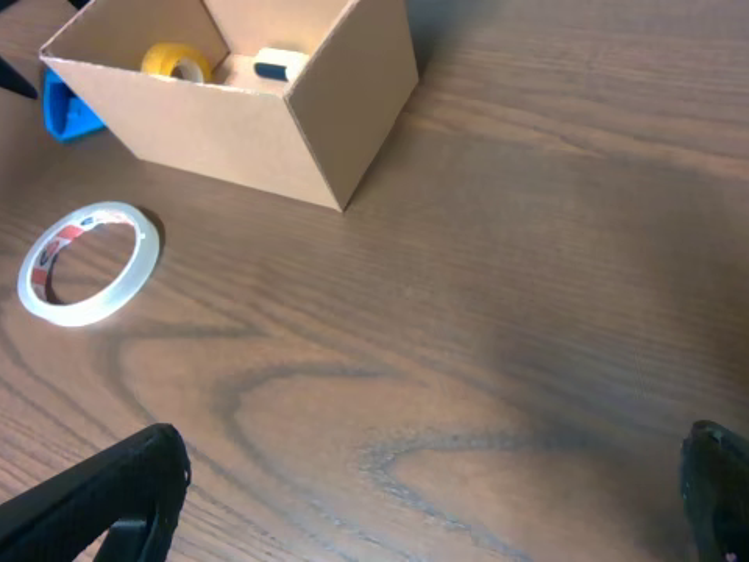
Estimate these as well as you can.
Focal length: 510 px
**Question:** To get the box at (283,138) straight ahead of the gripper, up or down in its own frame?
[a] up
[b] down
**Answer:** [a] up

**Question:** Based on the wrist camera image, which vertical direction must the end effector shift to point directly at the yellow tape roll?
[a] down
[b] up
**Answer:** [b] up

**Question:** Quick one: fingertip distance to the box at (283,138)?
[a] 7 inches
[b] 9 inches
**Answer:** [b] 9 inches

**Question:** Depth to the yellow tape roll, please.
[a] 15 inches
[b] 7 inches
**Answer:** [a] 15 inches

